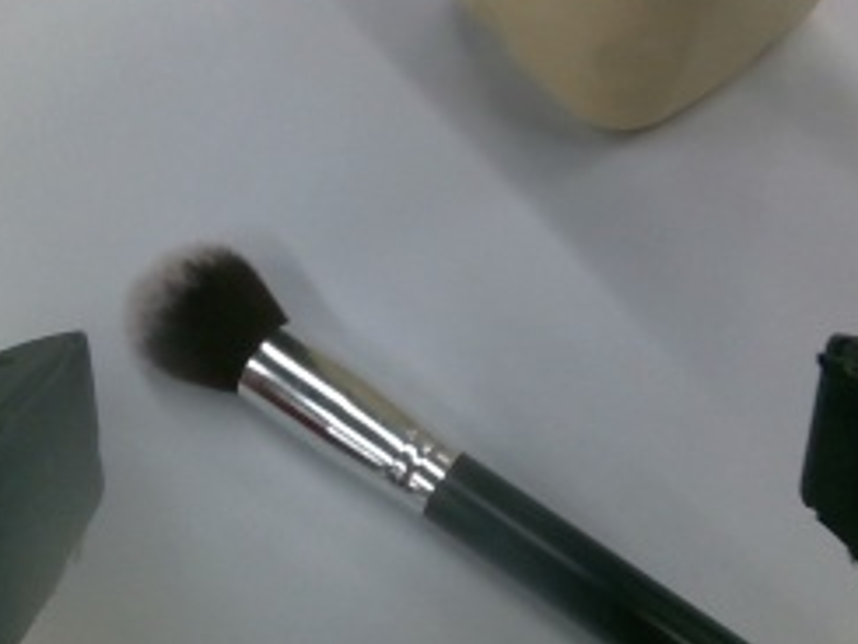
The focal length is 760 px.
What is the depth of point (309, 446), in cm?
18.5
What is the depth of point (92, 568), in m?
0.18
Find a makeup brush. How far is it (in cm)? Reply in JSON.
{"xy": [215, 334], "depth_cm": 17.6}
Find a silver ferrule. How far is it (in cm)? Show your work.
Position in the image: (302, 390)
Endpoints: (253, 354), (436, 483)
Apparent size = √((436 − 253)² + (483 − 354)²) = 224 px
True size ≈ 5.0 cm
Distance from the camera = focal length × true size / apparent size = 760 × 5.0 / 224 = 17.0 cm
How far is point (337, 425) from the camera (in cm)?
17.0
